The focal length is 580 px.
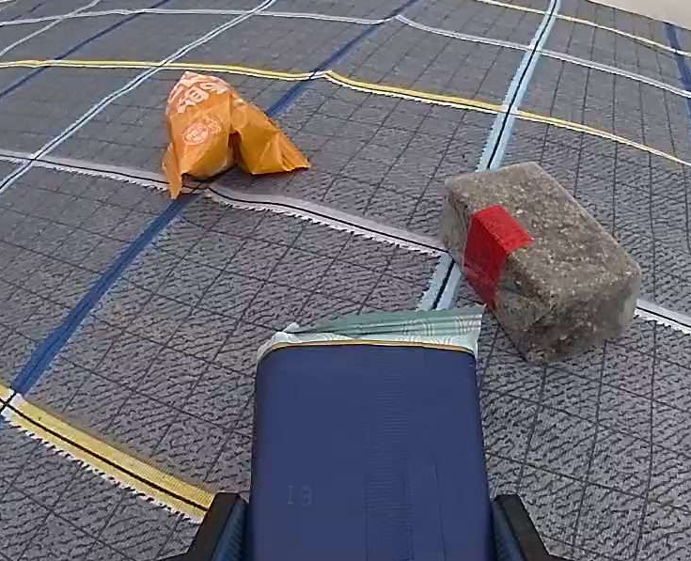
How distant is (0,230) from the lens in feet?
0.703

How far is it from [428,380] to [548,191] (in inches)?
3.13

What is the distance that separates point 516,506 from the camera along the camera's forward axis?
0.352ft

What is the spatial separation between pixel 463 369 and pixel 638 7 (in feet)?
1.949

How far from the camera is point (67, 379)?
0.155 m

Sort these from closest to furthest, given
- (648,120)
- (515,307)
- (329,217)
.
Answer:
1. (515,307)
2. (329,217)
3. (648,120)

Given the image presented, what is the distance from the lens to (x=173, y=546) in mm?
119

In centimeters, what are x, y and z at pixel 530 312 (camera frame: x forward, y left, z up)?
(14.8, -4.9, -0.8)

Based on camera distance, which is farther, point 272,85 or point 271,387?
point 272,85

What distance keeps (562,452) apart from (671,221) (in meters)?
0.126

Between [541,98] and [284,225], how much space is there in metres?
0.168

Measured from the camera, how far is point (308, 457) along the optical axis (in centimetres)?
11.7

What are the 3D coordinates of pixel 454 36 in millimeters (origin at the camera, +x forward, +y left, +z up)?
(352, -69, 162)

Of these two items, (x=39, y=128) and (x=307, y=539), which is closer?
(x=307, y=539)

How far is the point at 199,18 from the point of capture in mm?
404

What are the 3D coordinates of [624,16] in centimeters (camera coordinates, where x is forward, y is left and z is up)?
(43.4, -24.1, 24.3)

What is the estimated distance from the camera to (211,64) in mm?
324

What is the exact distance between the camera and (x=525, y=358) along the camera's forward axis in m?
0.157

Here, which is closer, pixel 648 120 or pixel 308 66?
pixel 648 120

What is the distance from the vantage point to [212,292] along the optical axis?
17.9 centimetres

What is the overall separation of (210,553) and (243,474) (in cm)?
4.2

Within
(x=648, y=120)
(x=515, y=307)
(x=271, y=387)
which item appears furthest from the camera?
(x=648, y=120)

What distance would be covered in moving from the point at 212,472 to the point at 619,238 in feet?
0.529
